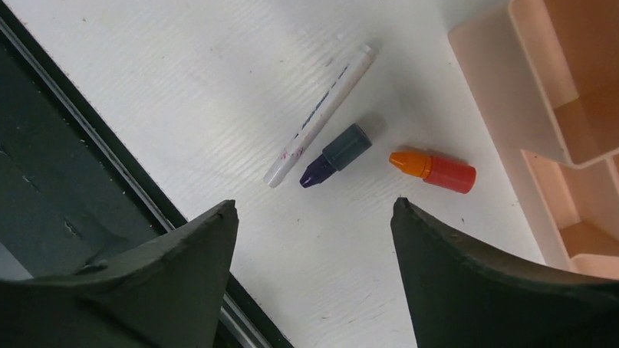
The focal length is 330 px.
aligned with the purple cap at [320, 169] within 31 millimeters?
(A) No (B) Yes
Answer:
A
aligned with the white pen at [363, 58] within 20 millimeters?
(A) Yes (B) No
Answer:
B
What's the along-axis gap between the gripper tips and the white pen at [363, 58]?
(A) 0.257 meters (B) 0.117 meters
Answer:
B
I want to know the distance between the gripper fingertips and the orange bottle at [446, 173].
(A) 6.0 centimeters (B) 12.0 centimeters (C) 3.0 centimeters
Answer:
B
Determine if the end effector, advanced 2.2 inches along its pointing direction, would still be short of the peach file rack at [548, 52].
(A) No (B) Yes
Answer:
B
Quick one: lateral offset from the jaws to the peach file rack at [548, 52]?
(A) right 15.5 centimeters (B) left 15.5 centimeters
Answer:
A
